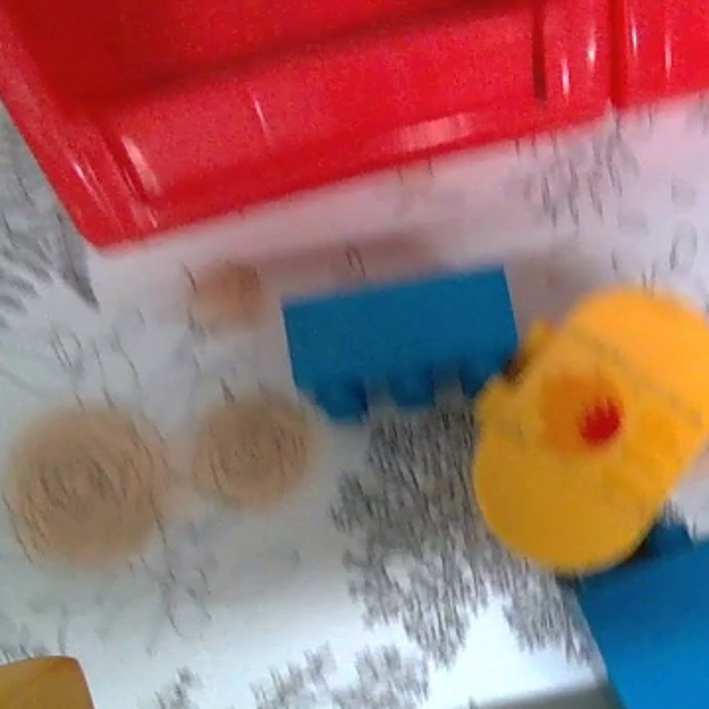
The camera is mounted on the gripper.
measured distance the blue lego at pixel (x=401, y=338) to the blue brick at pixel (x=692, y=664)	3.4 inches
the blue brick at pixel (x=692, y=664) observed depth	5.9 inches
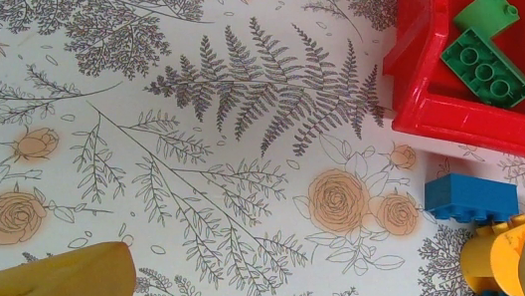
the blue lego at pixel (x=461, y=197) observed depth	9.2 inches
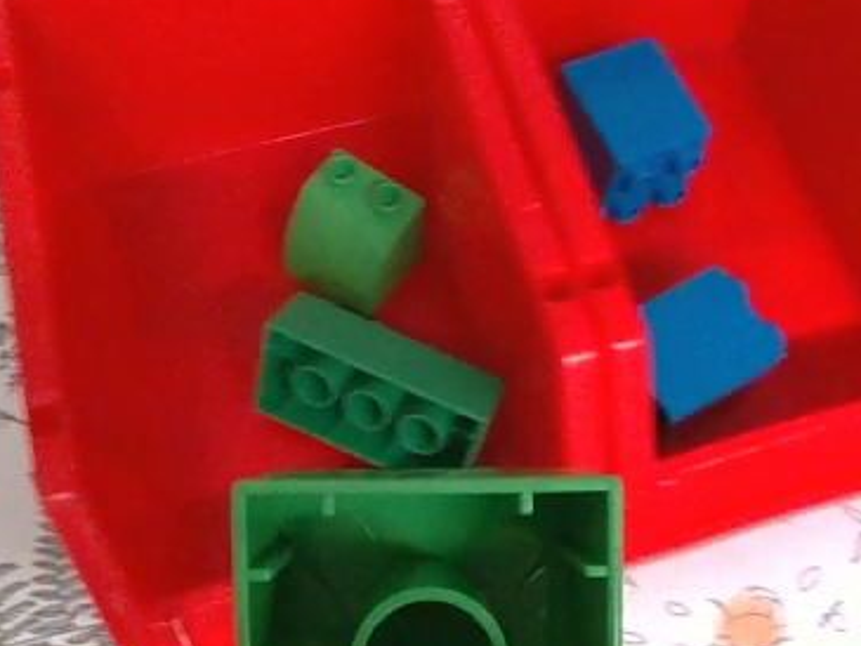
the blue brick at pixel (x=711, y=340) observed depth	9.7 inches
